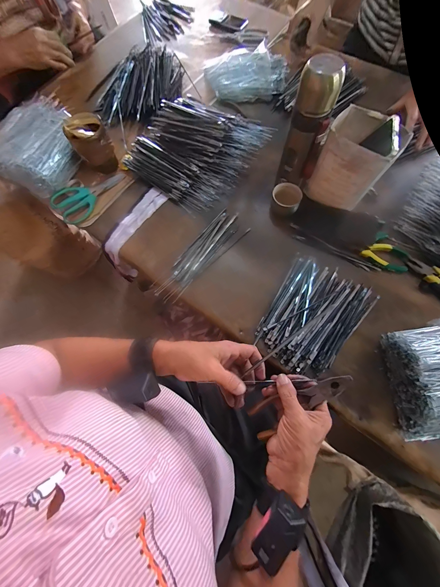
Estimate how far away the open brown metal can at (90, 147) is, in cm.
56.3
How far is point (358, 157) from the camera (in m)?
0.42
